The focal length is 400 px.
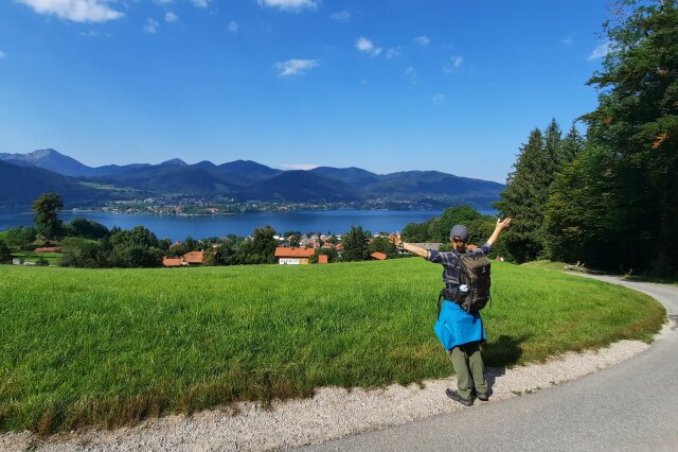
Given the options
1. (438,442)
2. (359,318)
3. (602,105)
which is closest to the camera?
(438,442)

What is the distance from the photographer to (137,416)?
423 cm

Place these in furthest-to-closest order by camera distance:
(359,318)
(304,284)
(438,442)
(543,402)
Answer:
(304,284) > (359,318) > (543,402) > (438,442)

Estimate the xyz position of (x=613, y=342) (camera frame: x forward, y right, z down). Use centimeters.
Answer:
(828, 566, 239)

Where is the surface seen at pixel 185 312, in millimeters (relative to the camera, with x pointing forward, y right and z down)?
(7688, -2926, 1650)

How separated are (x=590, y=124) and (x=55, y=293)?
29073mm

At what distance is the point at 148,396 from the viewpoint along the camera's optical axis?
448 cm

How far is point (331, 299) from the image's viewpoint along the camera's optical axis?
32.1 feet

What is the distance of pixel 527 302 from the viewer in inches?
444

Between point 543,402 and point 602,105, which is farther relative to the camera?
point 602,105

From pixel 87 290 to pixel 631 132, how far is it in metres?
26.4

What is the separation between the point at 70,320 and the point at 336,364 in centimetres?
444

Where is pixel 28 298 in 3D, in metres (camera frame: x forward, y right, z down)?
(7.95, -6.15, 1.43)

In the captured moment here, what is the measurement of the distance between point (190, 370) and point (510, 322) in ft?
22.3

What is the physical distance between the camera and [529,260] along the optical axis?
173 ft

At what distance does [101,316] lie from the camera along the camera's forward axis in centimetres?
690

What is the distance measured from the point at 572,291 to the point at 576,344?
7.95 meters

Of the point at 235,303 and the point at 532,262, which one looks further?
the point at 532,262

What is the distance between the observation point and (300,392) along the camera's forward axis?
498 centimetres

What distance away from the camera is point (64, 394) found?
14.2 feet

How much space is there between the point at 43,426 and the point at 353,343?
4125mm

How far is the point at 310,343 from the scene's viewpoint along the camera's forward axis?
640 centimetres
